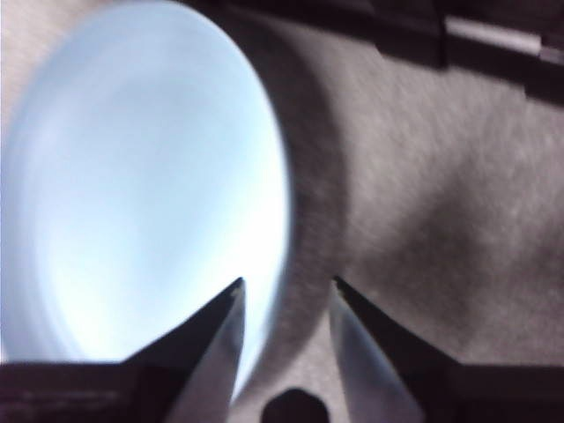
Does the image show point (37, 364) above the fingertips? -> no
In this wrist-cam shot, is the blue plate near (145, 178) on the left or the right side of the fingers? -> left
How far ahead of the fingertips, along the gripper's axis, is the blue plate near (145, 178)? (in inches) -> 2.6
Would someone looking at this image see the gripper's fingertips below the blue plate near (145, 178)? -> yes
